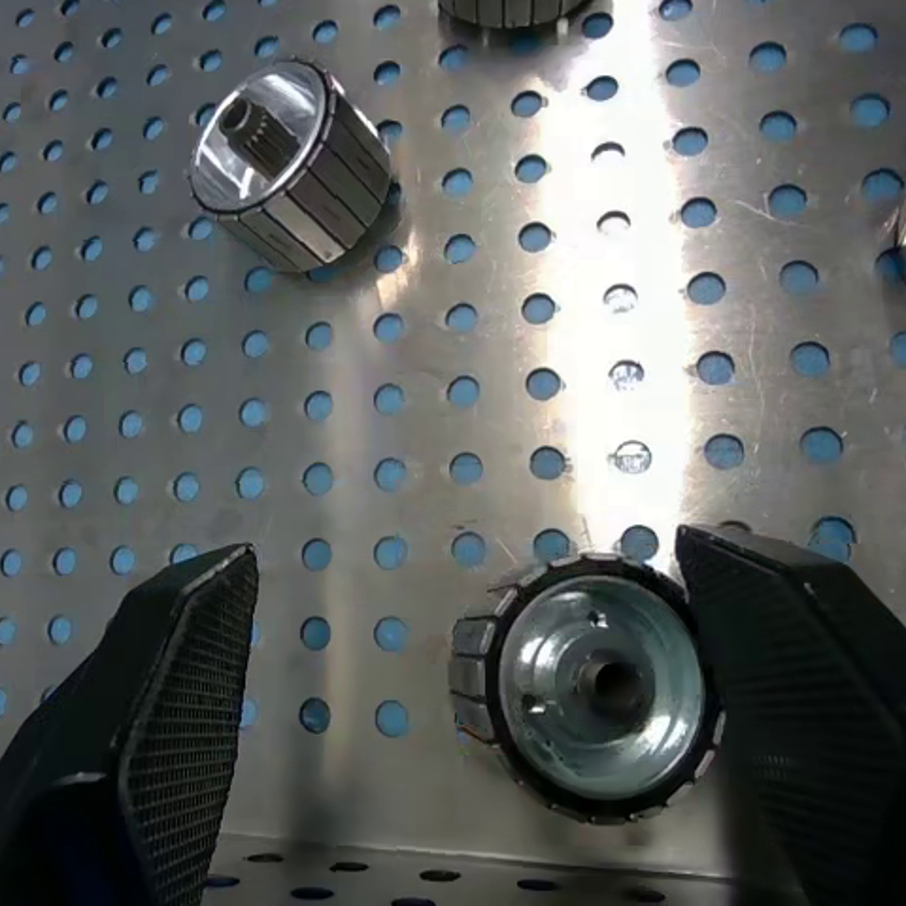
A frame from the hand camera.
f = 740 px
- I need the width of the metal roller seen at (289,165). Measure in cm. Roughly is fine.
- 4 cm
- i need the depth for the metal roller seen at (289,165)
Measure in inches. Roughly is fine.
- 6 in
